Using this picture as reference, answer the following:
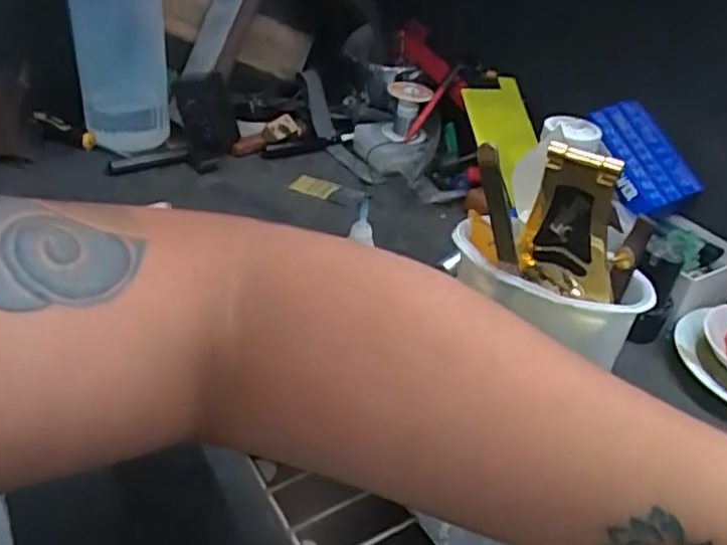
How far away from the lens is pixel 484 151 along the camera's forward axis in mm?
390

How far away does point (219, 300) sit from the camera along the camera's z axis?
26.4 centimetres

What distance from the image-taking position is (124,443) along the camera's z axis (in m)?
0.257

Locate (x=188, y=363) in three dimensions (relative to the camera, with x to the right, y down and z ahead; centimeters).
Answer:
(-6.8, 3.6, 25.8)

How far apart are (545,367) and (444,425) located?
0.149 ft

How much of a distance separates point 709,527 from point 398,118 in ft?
2.040

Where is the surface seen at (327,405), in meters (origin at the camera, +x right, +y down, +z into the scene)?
(-0.015, 0.054, 0.265)

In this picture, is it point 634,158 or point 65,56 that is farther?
point 65,56

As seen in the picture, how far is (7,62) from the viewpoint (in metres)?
0.699

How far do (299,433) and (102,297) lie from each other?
0.095 m

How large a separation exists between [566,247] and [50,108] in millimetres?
620

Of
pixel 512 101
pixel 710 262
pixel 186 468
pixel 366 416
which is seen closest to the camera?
pixel 366 416

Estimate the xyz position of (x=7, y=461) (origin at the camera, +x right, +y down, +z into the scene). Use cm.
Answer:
(-12.4, 6.6, 23.2)

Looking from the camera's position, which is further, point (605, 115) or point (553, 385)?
point (605, 115)

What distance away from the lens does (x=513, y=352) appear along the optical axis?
0.245 meters

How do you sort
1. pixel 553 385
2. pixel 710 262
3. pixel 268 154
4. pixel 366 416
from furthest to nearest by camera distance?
pixel 268 154, pixel 710 262, pixel 366 416, pixel 553 385

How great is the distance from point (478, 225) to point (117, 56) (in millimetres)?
478

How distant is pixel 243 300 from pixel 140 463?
0.206 meters

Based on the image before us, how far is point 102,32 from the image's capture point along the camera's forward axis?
72.6cm

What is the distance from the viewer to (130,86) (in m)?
0.741

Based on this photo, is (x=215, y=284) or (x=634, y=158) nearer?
(x=215, y=284)

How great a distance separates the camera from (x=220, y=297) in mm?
265

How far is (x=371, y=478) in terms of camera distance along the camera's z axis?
0.276 m
